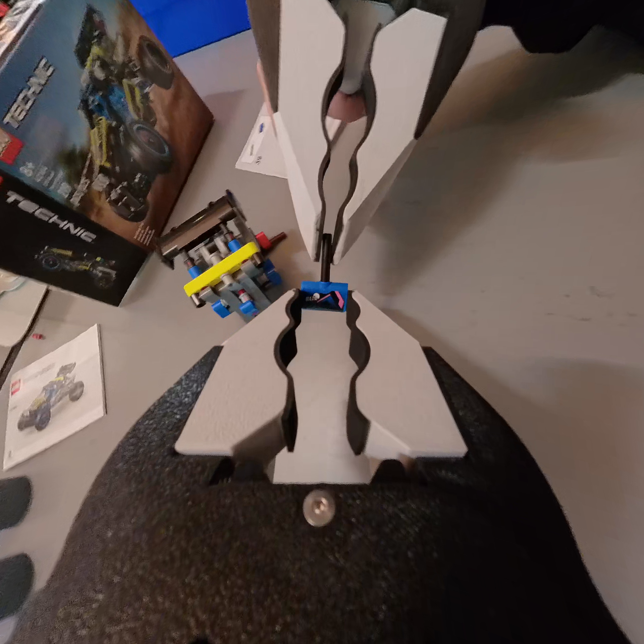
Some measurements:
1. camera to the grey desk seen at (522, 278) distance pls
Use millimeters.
171
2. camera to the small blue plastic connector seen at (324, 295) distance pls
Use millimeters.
140
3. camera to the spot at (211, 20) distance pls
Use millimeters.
365
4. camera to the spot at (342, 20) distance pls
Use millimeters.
114
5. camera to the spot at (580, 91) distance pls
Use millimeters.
192
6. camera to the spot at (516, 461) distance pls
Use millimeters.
62
